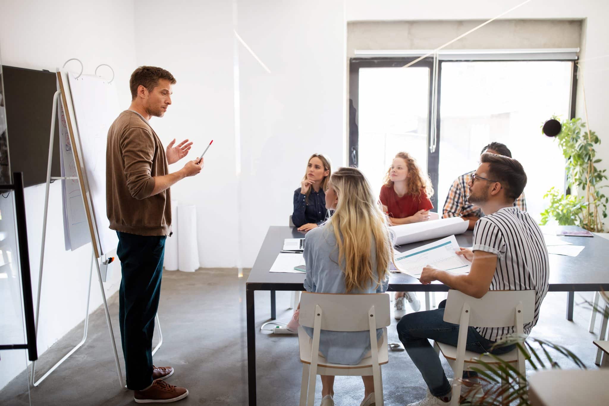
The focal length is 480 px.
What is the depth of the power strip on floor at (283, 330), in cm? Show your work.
Opposite edges: (272, 330), (297, 331)
Real span ~ 15.2 cm
Span in pixels = sqrt((297 - 272)**2 + (331 - 330)**2) = 25 px
Distance = focal length * real span / span in pixels = 480 * 15.2 / 25 = 291.8 cm
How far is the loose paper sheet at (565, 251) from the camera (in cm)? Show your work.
Opposite edges: (546, 246), (582, 250)
Real span ~ 17.1 cm
Span in pixels = sqrt((582 - 546)**2 + (250 - 246)**2) = 36 px
Distance = focal length * real span / span in pixels = 480 * 17.1 / 36 = 228.0 cm
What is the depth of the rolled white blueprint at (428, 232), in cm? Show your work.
Opposite edges: (393, 236), (467, 224)
Real span ~ 37.4 cm
Span in pixels = sqrt((467 - 393)**2 + (236 - 224)**2) = 75 px
Distance = focal length * real span / span in pixels = 480 * 37.4 / 75 = 239.4 cm
